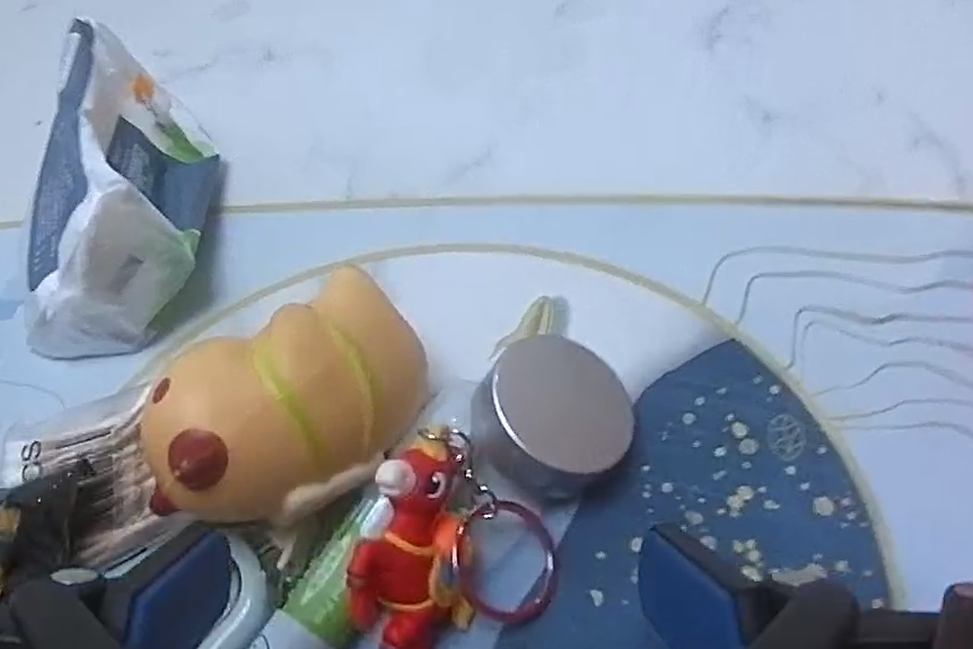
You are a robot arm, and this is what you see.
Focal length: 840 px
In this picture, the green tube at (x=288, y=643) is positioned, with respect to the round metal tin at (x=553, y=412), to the left.
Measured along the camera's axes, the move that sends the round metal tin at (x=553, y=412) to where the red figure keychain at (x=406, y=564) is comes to 0.03 metres to the left, 0.03 metres down and 0.02 metres back.
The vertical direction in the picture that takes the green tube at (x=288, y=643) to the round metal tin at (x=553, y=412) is up.
